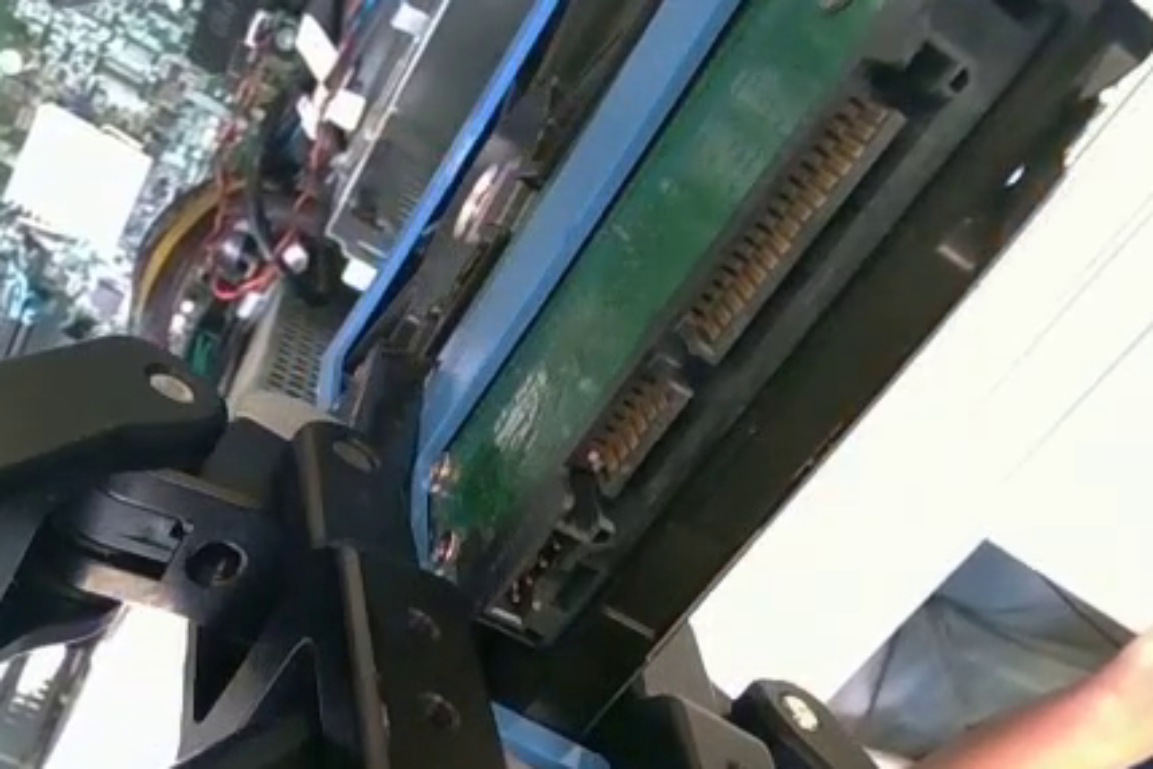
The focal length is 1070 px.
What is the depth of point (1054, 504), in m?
0.67
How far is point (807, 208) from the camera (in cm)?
8.9
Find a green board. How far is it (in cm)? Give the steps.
Position in the image: (786, 52)
Opposite edges: (460, 541), (818, 4)
Size in the image = √((818 - 460)² + (541 - 4)²) = 645 px
Real size ≈ 6.1 cm
Distance = focal length · real size / size in the image = 1070 · 6.1 / 645 = 10.1 cm
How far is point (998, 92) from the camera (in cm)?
8.2
